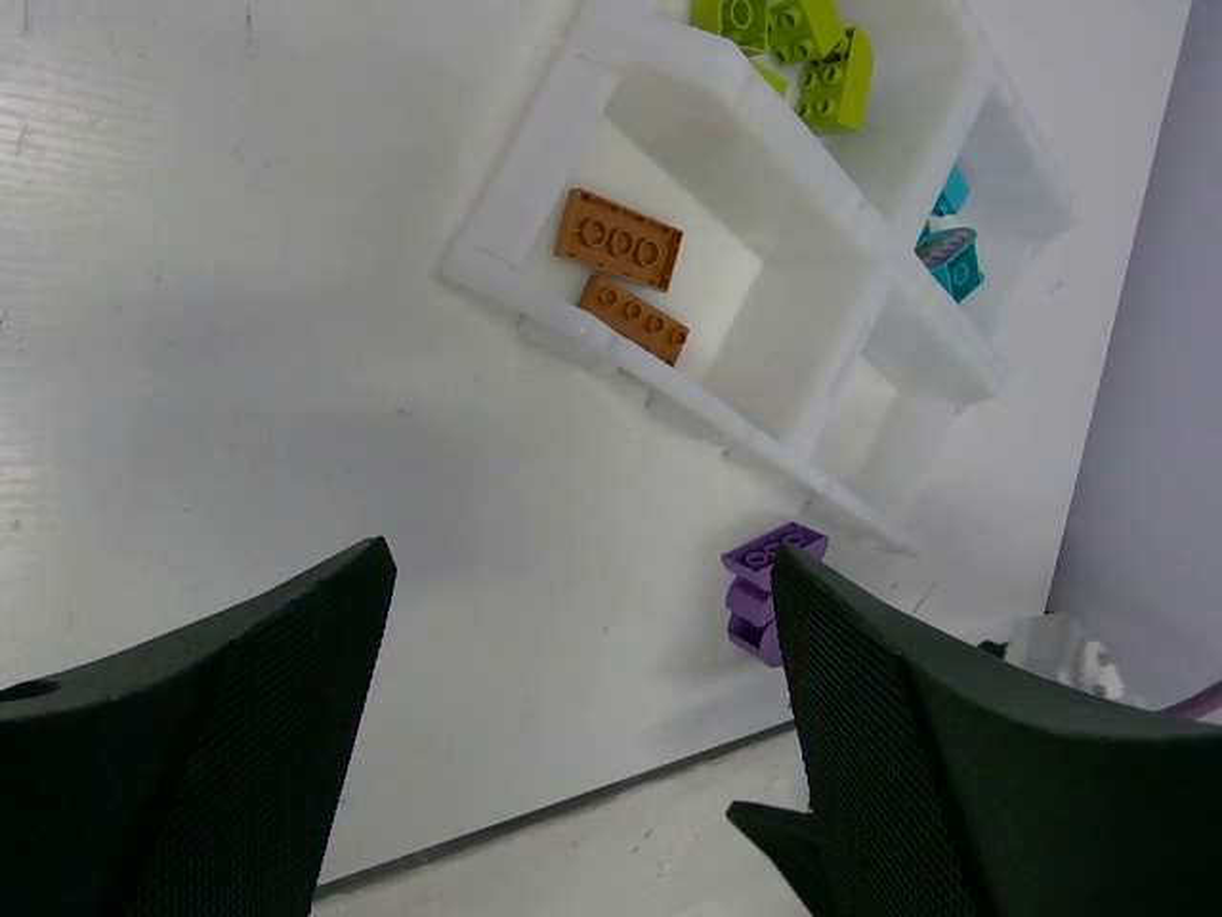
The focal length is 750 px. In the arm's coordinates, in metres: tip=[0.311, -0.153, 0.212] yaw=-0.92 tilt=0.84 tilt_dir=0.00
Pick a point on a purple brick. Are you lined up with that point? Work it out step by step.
Purple brick: at (749, 600)
Going straight down, the gripper lands at: (328, 405)
Offset right in the image: about 0.237 m
Offset up in the image: about -0.141 m
Image right, in the arm's axes = (cos(yaw), sin(yaw)) = (cos(-0.92), sin(-0.92)) = (0.606, -0.796)
Image up, in the arm's axes = (-sin(yaw), cos(yaw)) = (0.796, 0.606)
Move = offset right * image right + offset up * image up = 0.237 * (0.606, -0.796) + (-0.141) * (0.796, 0.606) = (0.031, -0.274) m
Goal = tip + move = (0.311, -0.153) + (0.031, -0.274) = (0.342, -0.427) m
Distance to move = sqrt(0.031^2 + (-0.274)^2) = 0.276 m
Lined up (within 0.02 m)? 0.276 >= 0.02, so no
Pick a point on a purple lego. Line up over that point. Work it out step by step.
Purple lego: at (749, 562)
Going straight down, the gripper lands at: (328, 405)
Offset right in the image: about 0.241 m
Offset up in the image: about -0.119 m
Image right, in the arm's axes = (cos(yaw), sin(yaw)) = (cos(-0.92), sin(-0.92)) = (0.606, -0.796)
Image up, in the arm's axes = (-sin(yaw), cos(yaw)) = (0.796, 0.606)
Move = offset right * image right + offset up * image up = 0.241 * (0.606, -0.796) + (-0.119) * (0.796, 0.606) = (0.051, -0.264) m
Goal = tip + move = (0.311, -0.153) + (0.051, -0.264) = (0.362, -0.417) m
Distance to move = sqrt(0.051^2 + (-0.264)^2) = 0.269 m
Lined up before the move (within 0.02 m)? 0.269 >= 0.02, so no
